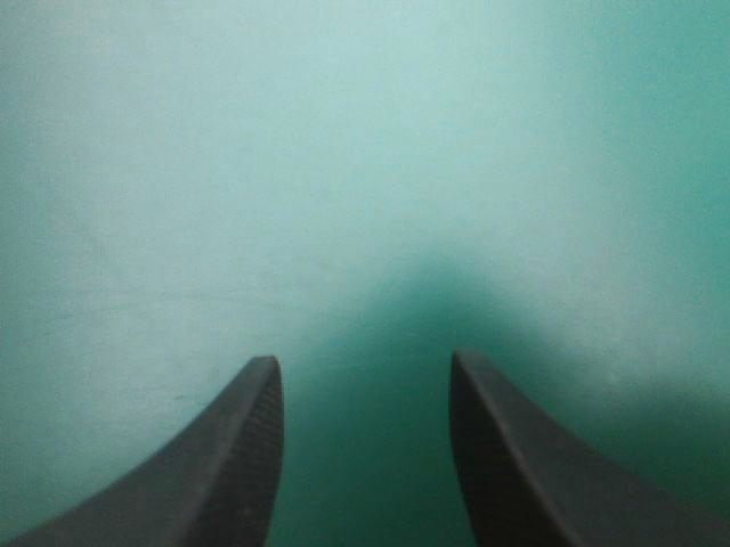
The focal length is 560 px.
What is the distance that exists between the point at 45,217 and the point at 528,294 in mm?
258

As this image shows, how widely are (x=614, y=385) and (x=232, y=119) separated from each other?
26.7cm

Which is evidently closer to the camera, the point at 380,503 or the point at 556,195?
the point at 380,503

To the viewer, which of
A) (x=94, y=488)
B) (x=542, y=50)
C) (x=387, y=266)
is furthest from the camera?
(x=542, y=50)

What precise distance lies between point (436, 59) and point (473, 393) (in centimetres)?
33.1

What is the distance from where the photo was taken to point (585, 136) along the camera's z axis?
1.351ft

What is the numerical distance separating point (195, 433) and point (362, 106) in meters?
0.285

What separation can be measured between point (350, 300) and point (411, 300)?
1.39 inches

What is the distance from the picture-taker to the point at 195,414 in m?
0.241

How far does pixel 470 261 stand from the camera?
331 millimetres

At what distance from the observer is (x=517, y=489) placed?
76mm

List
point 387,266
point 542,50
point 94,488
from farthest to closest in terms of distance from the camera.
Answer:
point 542,50, point 387,266, point 94,488

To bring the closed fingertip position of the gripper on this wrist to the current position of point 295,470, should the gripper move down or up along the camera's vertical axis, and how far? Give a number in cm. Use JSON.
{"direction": "down", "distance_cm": 6.7}

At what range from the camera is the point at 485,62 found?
1.341ft

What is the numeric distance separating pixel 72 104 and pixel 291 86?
117mm

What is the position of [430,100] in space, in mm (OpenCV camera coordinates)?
(46, -95, 371)

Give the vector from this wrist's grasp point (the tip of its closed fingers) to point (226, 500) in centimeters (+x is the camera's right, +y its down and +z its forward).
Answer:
(-2.0, 0.4, -4.2)

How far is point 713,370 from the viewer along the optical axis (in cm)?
36.0

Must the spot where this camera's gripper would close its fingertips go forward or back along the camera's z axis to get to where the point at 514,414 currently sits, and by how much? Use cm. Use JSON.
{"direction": "back", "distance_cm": 3.1}

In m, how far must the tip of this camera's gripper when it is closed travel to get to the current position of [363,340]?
0.165

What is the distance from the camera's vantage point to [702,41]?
1.442 feet

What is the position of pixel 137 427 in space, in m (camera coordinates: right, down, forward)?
(-0.090, 0.074, 0.230)

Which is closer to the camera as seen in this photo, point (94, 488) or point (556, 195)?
point (94, 488)

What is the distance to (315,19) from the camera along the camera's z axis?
36.1 cm

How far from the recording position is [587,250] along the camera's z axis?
1.211 feet

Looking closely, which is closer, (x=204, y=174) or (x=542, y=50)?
(x=204, y=174)

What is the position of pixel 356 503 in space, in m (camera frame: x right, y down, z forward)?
(-0.002, 0.115, 0.252)
